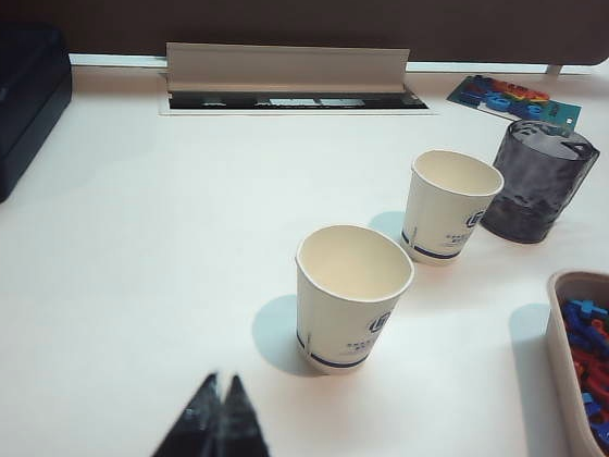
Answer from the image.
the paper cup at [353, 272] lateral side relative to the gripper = right
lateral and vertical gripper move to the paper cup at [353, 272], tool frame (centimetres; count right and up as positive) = [6.8, -14.2]
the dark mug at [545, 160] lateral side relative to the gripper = right
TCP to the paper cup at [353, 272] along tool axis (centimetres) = 22.2
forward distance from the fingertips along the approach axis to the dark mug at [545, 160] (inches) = 13.2
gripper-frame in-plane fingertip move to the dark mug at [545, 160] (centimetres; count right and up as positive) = [24.8, -10.4]
